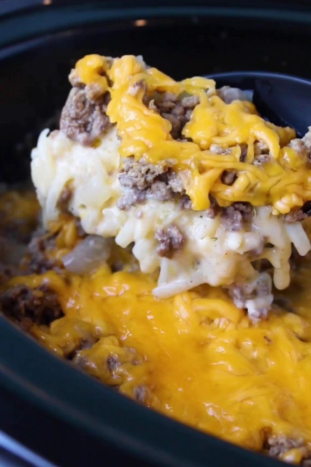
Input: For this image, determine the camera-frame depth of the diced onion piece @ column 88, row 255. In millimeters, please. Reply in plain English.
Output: The estimated depth of the diced onion piece @ column 88, row 255 from the camera is 301 millimeters.
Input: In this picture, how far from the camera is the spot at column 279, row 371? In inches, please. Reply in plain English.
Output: The estimated depth of the spot at column 279, row 371 from the camera is 10.4 inches.
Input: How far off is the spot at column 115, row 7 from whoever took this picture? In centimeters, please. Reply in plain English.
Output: Along the camera's viewing axis, the spot at column 115, row 7 is 36.1 centimeters out.
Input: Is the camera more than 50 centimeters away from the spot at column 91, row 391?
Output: No.
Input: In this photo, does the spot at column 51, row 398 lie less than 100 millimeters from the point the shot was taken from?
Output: No.
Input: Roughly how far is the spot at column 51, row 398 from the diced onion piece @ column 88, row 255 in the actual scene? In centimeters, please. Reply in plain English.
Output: Measured in 3D, the distance from the spot at column 51, row 398 to the diced onion piece @ column 88, row 255 is 9.5 centimeters.
